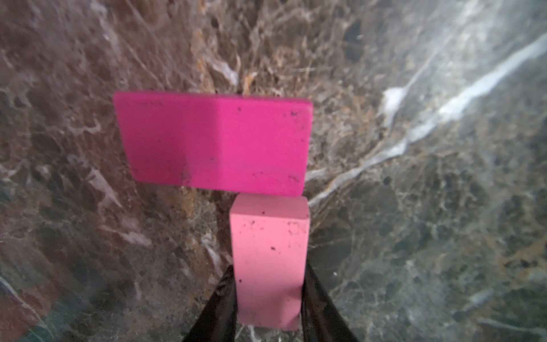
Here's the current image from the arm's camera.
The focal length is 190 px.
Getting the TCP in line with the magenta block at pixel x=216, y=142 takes 16 millimetres left and 67 millimetres up.
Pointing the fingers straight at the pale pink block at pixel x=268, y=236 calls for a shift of 0 millimetres left and 35 millimetres up.
